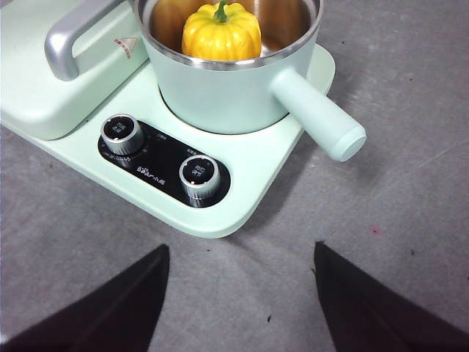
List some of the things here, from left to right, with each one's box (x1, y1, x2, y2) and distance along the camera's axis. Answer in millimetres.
1. light green electric cooker: [1, 0, 335, 238], 306 mm
2. light green pot: [135, 0, 366, 161], 269 mm
3. yellow pumpkin: [182, 0, 262, 61], 310 mm

